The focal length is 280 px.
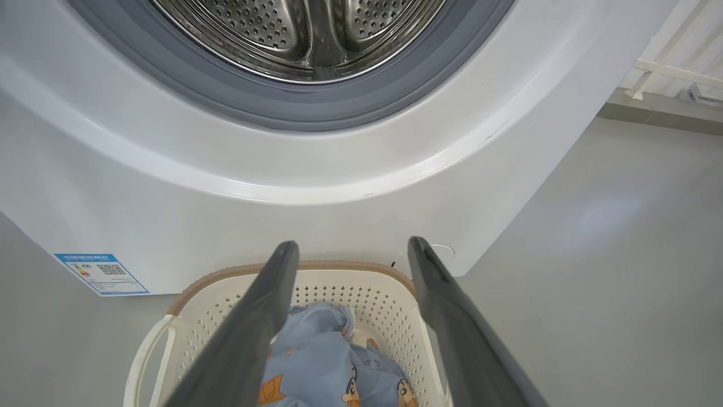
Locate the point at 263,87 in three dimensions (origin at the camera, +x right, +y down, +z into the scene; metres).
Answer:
(-0.085, -0.097, 0.243)

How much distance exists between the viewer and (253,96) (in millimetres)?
238

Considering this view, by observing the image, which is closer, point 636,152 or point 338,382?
point 338,382

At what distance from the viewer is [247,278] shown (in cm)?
33.4

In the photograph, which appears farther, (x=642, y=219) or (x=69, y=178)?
(x=642, y=219)

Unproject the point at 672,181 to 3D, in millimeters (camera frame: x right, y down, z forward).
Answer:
(1058, -62, 898)

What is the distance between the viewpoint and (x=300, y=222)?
12.62 inches

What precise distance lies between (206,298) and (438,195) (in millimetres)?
287

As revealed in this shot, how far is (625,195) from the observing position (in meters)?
0.79

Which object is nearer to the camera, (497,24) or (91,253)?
(497,24)

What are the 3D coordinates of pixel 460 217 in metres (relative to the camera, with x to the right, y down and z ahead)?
(0.127, 0.025, 0.358)

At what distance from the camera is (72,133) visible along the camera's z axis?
204 millimetres

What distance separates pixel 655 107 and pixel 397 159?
1.62m

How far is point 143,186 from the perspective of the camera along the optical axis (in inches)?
9.78

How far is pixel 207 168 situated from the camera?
26.5 centimetres

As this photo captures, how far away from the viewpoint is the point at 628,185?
0.83 meters

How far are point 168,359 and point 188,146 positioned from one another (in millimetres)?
204

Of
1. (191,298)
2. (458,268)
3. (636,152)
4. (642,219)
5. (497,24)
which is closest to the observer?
(497,24)

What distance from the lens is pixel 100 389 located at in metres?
0.32

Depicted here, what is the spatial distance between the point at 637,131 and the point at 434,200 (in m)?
1.41

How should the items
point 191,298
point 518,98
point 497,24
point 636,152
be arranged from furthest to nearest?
point 636,152
point 191,298
point 518,98
point 497,24

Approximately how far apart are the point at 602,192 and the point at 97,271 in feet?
3.66

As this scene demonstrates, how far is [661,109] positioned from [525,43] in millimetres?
1603
